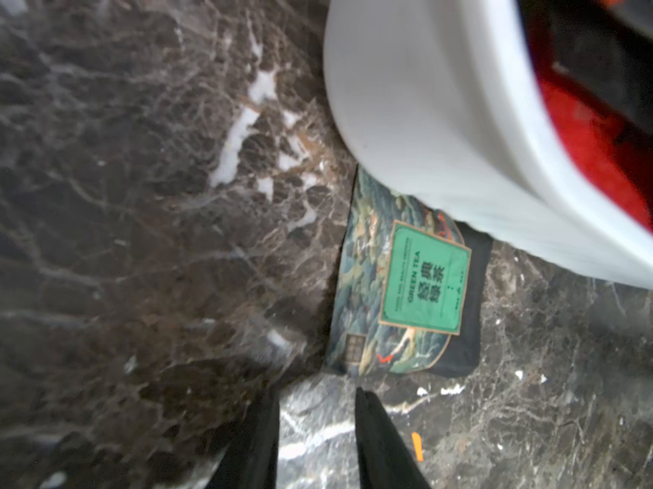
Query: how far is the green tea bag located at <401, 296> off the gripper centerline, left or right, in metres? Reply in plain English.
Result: The lateral shift required before the jaws line up with the green tea bag located at <401, 296> is 0.033 m to the right.
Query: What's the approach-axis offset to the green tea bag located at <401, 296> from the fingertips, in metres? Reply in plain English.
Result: The axial distance from the jaws to the green tea bag located at <401, 296> is 0.028 m.
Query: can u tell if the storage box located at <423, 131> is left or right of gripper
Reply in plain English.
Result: The side of the gripper that the storage box located at <423, 131> is on is the right.
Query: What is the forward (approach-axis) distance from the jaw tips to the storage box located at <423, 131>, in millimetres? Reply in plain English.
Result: To be level with the storage box located at <423, 131>, the gripper must still advance 6 mm.
